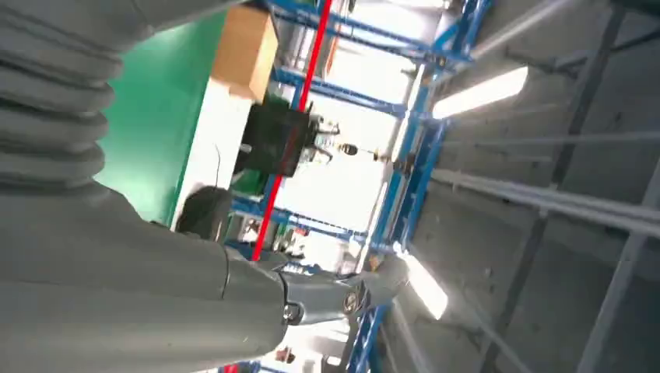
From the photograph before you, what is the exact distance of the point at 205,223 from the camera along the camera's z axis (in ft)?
3.489

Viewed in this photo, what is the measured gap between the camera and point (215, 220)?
1.094 m

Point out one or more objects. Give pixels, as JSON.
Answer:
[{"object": "ceiling lamp", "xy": [478, 92]}]
